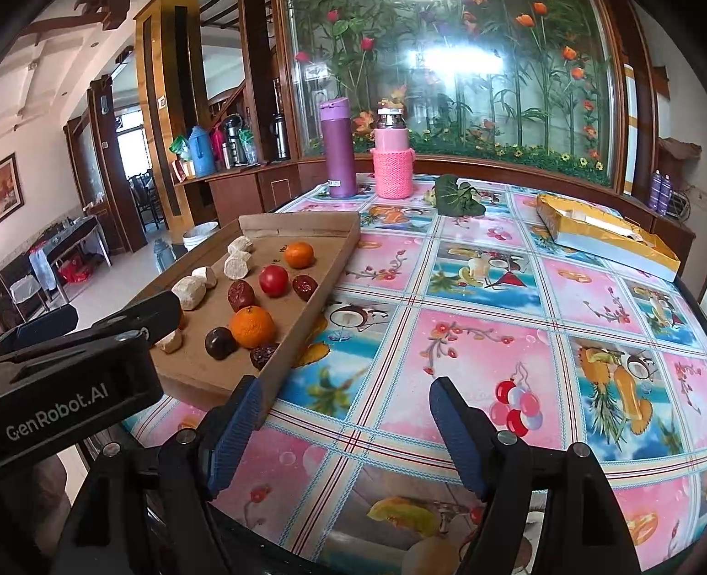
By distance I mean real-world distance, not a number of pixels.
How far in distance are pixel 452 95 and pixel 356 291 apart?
1355 mm

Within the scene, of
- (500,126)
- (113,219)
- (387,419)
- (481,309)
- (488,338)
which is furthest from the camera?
(113,219)

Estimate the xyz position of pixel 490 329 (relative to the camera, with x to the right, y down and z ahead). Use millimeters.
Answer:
(117, 34, 219)

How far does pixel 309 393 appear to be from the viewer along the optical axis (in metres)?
0.18

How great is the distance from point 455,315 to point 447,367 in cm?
6.2

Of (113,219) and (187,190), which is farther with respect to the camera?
(113,219)

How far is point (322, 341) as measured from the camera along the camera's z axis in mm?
225

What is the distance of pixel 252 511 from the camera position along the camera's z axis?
4.26 inches

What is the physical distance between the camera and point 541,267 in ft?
0.97

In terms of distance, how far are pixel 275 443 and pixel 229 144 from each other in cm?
197.2

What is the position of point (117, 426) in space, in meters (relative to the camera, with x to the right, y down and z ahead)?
(-0.187, 0.107, 0.143)

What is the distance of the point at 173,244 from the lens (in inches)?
83.56

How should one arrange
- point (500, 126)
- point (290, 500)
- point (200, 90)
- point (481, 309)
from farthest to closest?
point (200, 90)
point (500, 126)
point (481, 309)
point (290, 500)

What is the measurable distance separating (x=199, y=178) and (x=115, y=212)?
2211mm

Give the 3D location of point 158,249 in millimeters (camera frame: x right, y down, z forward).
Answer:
(-1536, -330, 1829)

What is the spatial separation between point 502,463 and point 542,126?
5.163ft

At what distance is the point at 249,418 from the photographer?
0.09 m

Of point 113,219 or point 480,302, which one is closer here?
point 480,302

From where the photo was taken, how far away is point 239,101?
1.59 meters

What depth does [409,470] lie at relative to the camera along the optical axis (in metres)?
0.13

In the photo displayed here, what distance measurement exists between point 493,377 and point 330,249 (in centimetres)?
25.2

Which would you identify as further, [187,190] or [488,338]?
[187,190]

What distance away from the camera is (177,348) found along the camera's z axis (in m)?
0.22
